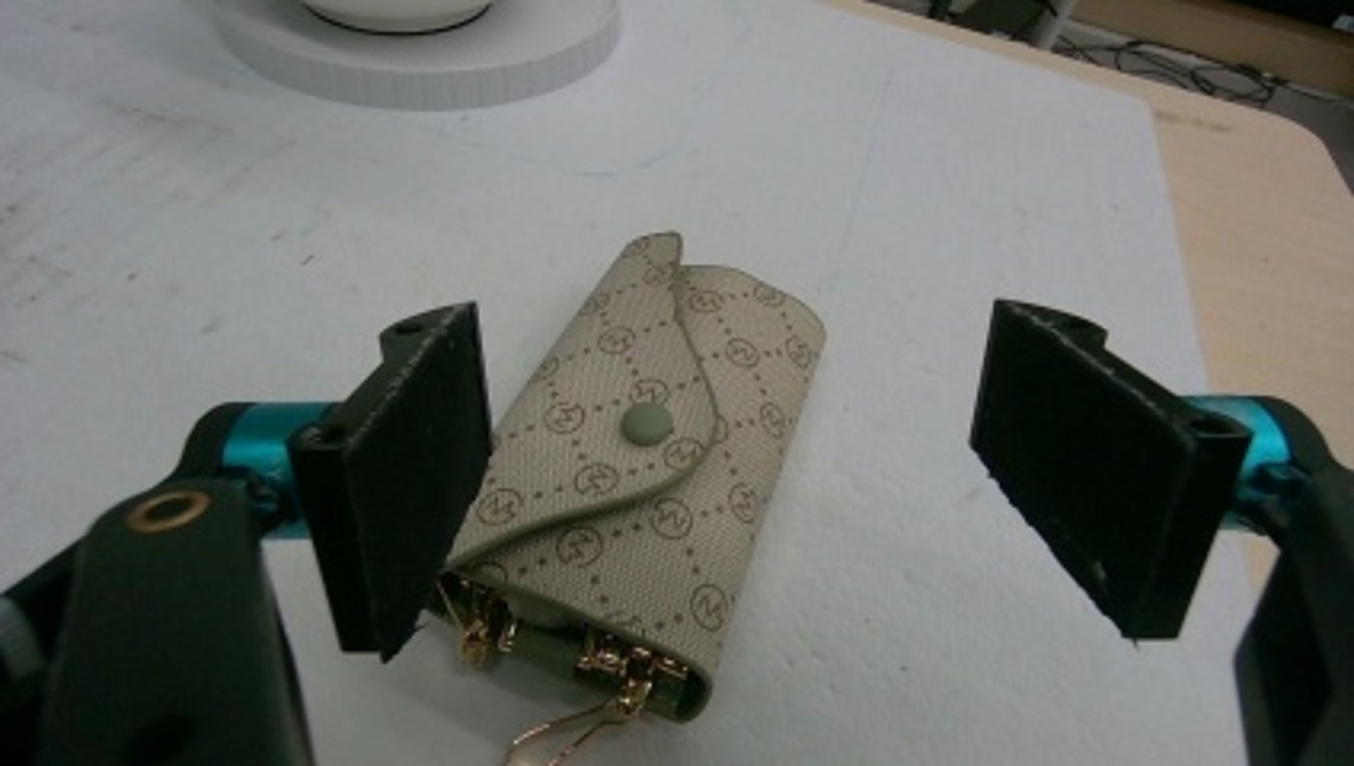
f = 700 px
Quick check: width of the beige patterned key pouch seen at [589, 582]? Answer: 5.8 cm.
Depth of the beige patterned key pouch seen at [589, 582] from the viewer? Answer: 12.6 cm.
